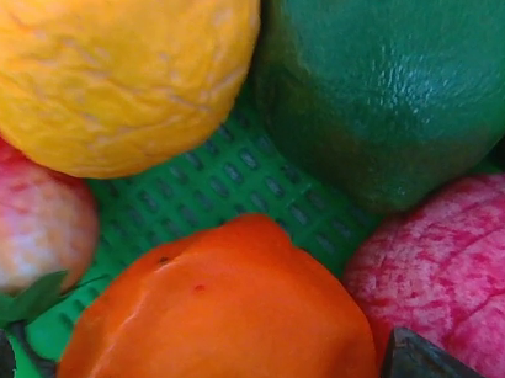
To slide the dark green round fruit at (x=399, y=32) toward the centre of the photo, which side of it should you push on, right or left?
right

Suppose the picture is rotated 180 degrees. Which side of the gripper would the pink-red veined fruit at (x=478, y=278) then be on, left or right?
left

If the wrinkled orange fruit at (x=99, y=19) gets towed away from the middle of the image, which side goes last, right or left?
right

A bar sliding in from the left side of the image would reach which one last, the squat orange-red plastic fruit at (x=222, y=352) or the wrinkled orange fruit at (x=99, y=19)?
the squat orange-red plastic fruit

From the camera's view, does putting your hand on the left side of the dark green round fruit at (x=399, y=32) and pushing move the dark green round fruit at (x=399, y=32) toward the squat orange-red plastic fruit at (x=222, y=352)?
no

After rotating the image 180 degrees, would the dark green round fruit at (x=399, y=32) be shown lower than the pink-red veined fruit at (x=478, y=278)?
yes

